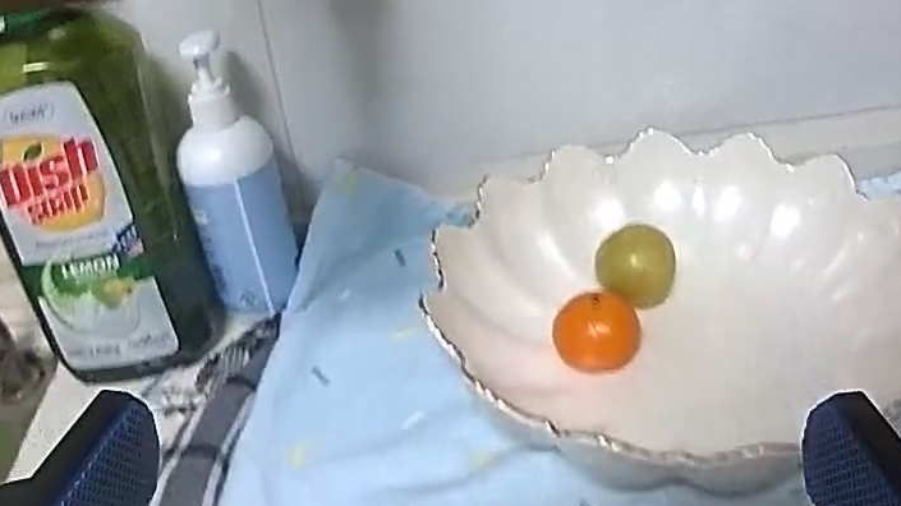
To slide the green dish soap bottle @ column 82, row 201 until it touches the green fruit @ column 634, row 267, which way, left or right, must the green dish soap bottle @ column 82, row 201 be pushed as seen in the image?

Right.

Suppose the arm on whichever side of the frame is closer handles the scalloped white bowl @ column 821, row 225. Is that the right-side arm?

Yes.

To shift a digital zoom from framing the white pump bottle @ column 231, row 187 to framing the small orange @ column 597, row 332, which horizontal direction must the view pan in the image, right or left?

Right.

In the camera image, which one lacks the other on its right side: the white pump bottle @ column 231, row 187 or the small orange @ column 597, row 332?

The small orange.

Counting pixel rows from the top of the image, which of the small orange @ column 597, row 332 or the white pump bottle @ column 231, row 187 has the lower row index?

The white pump bottle.

After rotating the image 180 degrees, would the small orange @ column 597, row 332 be shown higher than the green dish soap bottle @ column 82, row 201?

Yes.

